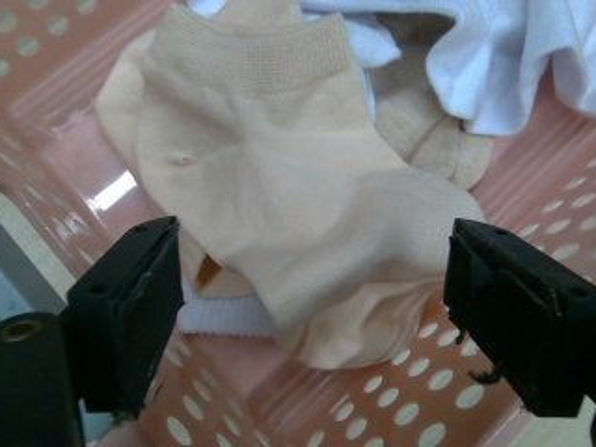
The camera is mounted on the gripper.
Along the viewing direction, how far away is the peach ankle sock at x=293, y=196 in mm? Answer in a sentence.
Measured from the camera, the peach ankle sock at x=293, y=196 is 136 millimeters away.
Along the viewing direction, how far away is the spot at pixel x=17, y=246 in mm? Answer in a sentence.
Measured from the camera, the spot at pixel x=17, y=246 is 102 millimeters away.
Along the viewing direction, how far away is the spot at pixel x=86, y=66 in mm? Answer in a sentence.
Measured from the camera, the spot at pixel x=86, y=66 is 182 millimeters away.
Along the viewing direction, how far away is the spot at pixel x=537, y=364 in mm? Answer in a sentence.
Measured from the camera, the spot at pixel x=537, y=364 is 71 millimeters away.
